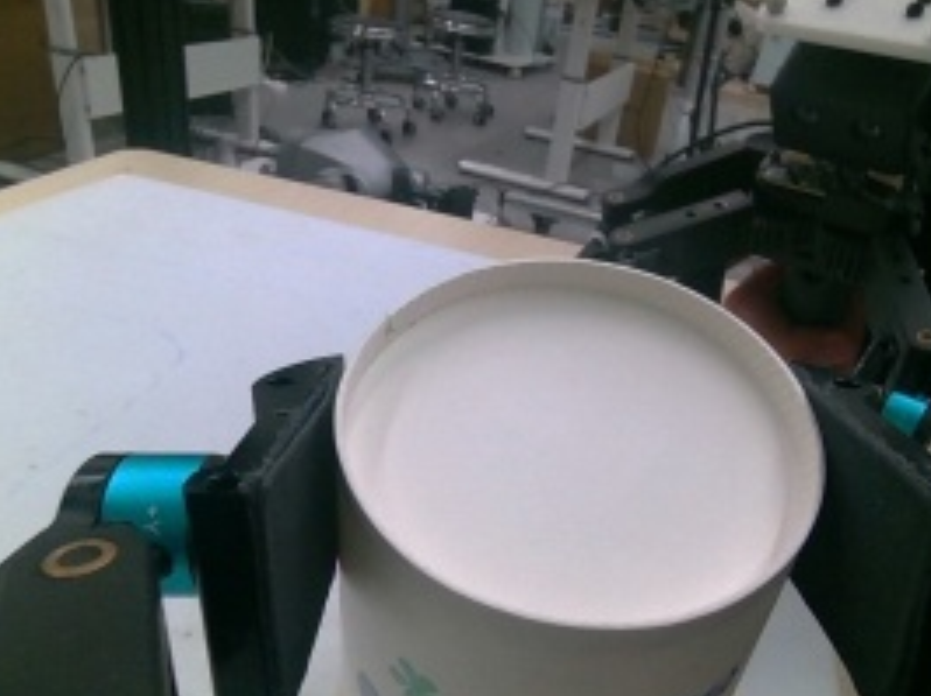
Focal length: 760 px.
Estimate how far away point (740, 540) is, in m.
0.084
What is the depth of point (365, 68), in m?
3.393
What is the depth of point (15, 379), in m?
0.336
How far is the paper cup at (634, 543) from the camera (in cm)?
8.4
